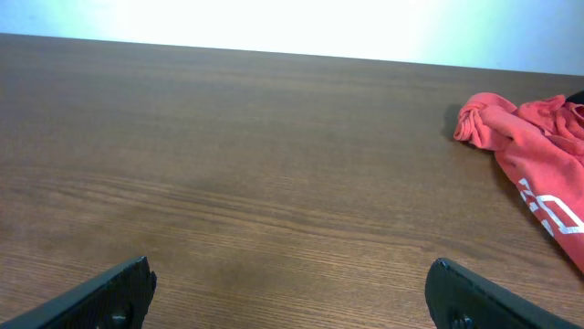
how much left or right till im lined up with the red cloth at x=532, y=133
Use cm.
Answer:
Something like 26.6 centimetres to the right.
how far ahead along the gripper direction is the red cloth
Use cm.
Answer:
Around 23.8 centimetres forward.
